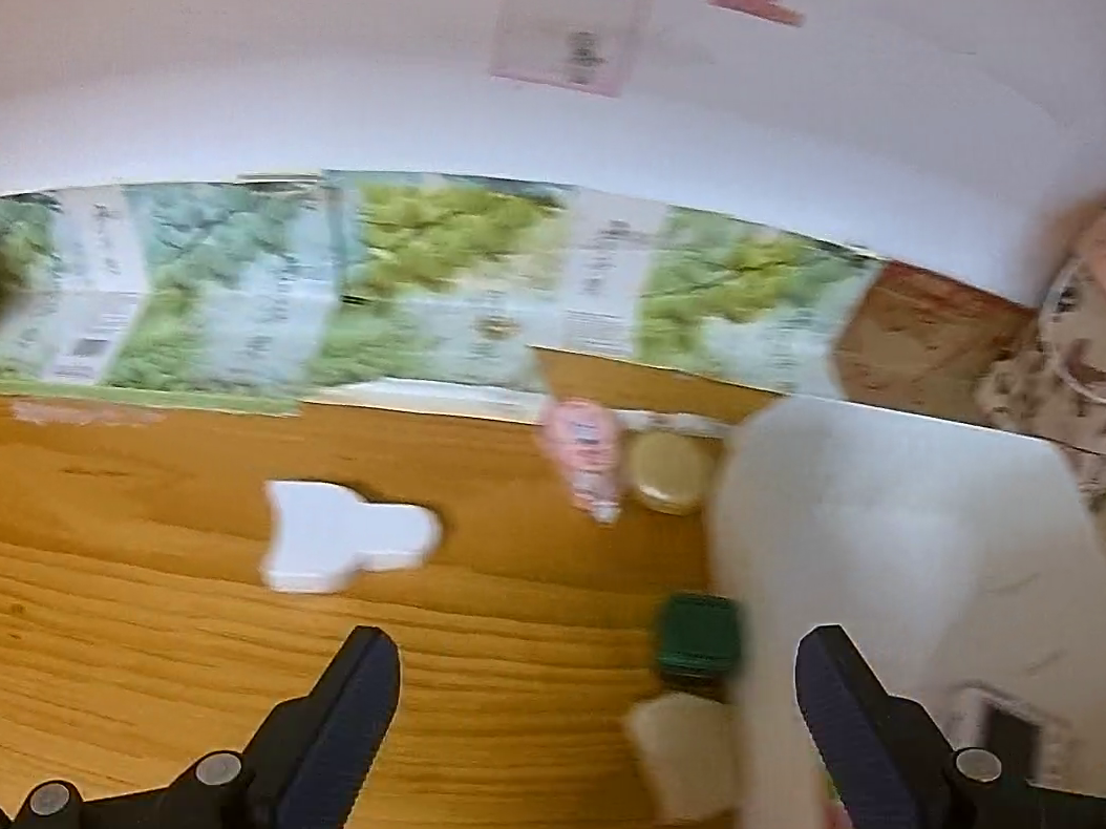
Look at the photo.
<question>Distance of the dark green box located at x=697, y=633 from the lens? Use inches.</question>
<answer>Maybe 10.9 in.</answer>
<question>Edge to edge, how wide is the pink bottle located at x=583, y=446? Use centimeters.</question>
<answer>3.8 cm</answer>
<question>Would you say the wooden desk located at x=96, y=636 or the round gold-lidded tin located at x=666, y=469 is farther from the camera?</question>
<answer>The round gold-lidded tin is more distant.</answer>
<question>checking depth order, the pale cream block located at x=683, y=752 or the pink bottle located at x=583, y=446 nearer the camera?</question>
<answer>The pale cream block is the nearer one.</answer>
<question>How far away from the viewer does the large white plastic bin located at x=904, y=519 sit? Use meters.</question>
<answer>About 0.391 m from the camera.</answer>
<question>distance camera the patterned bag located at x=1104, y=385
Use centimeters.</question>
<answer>34.4 cm, roughly.</answer>
